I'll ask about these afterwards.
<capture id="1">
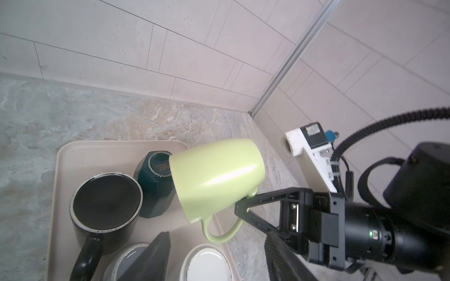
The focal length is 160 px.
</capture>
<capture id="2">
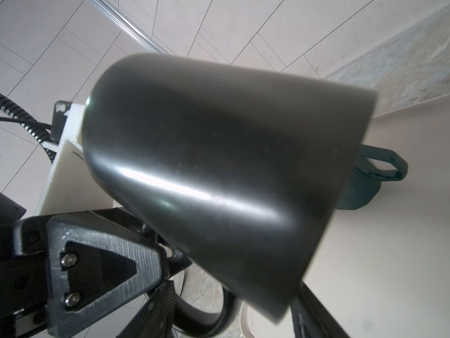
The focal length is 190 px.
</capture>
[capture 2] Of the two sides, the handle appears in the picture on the right.
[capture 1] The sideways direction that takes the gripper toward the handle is left.
